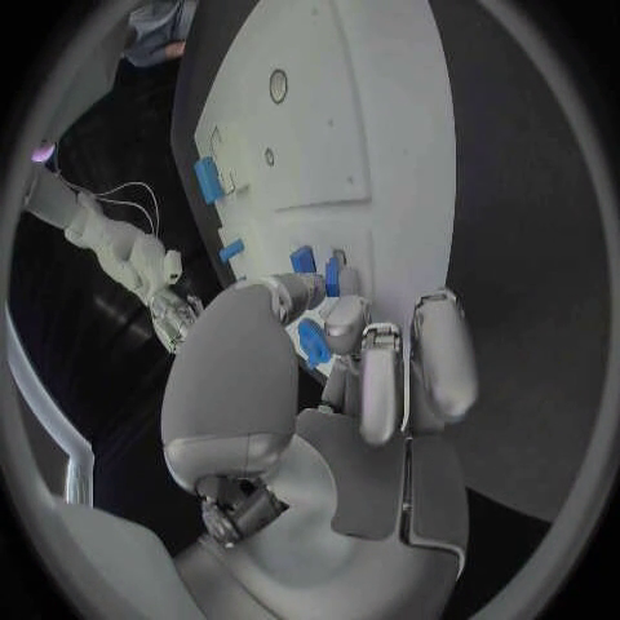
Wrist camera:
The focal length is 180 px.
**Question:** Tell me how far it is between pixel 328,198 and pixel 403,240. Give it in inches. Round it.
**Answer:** about 2 in

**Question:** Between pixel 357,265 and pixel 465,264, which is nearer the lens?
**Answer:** pixel 465,264

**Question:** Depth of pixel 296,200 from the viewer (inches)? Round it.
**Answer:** about 5 in

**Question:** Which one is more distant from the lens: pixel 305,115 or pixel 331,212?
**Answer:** pixel 331,212

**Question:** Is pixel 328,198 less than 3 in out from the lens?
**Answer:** nope

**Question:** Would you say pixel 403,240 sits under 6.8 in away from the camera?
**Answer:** yep

